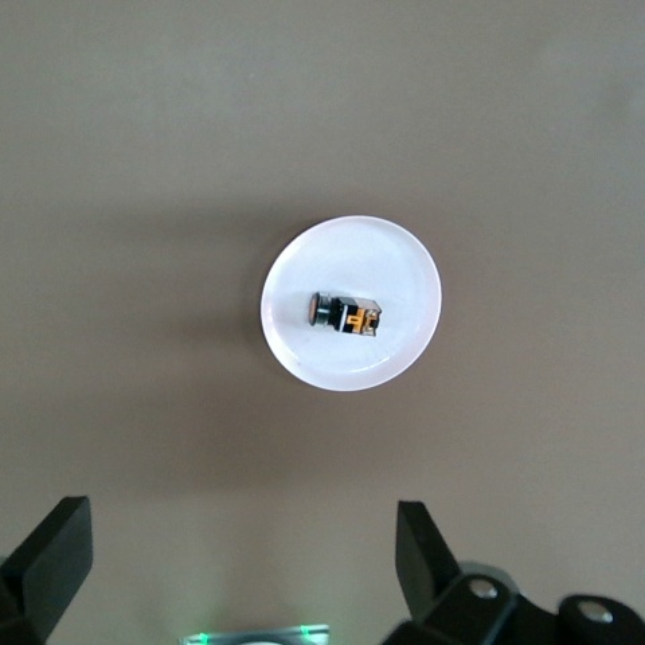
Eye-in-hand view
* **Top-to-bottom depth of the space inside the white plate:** 11 mm
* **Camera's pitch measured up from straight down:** 21°
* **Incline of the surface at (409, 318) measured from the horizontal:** 10°
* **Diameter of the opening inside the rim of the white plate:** 172 mm
